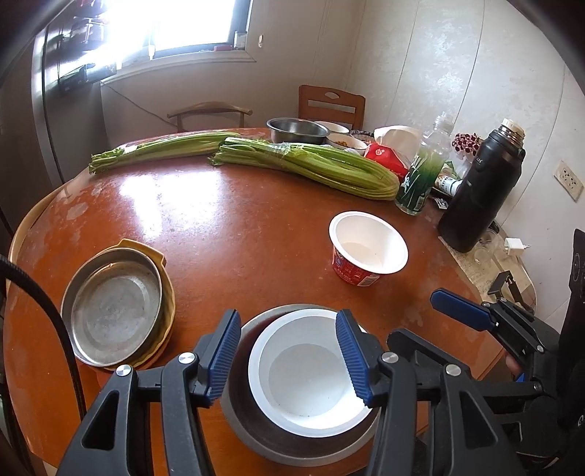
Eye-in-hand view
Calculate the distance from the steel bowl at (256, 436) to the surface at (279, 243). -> 24.4 cm
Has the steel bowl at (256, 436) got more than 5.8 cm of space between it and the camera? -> yep
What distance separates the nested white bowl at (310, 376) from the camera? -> 19.3 cm
